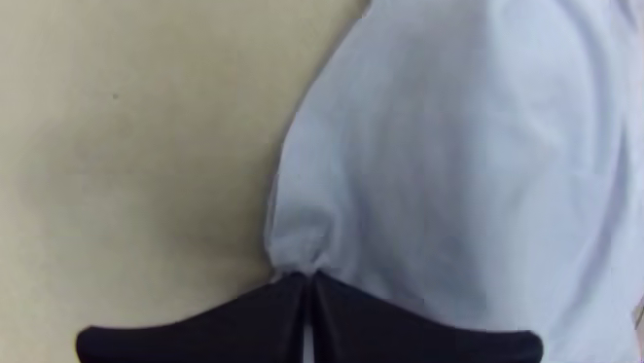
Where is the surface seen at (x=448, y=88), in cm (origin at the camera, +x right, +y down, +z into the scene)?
(5.4, -4.0, 13.2)

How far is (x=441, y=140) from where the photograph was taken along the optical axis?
0.132m

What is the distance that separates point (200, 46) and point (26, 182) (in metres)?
0.095

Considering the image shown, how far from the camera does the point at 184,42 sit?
12.2cm

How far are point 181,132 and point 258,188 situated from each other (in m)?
0.037

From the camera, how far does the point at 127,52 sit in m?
0.115

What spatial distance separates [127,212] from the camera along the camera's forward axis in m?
0.113

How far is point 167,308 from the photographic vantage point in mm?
115

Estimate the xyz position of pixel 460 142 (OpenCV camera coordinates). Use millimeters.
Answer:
(58, -17, 132)

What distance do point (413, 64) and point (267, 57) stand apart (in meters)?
0.061

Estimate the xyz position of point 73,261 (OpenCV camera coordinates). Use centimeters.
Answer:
(-9.9, 3.1, 10.5)

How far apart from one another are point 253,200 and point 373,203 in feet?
0.152

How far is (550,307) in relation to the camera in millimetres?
164

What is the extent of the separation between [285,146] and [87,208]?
0.084m

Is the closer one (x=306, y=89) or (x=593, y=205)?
(x=306, y=89)

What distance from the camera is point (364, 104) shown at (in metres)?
0.129

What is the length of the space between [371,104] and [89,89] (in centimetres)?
11.6

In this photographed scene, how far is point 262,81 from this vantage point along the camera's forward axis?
0.132 meters

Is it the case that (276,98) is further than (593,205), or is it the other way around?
(593,205)

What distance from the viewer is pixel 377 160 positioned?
12.9cm

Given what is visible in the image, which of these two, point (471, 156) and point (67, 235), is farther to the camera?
point (471, 156)
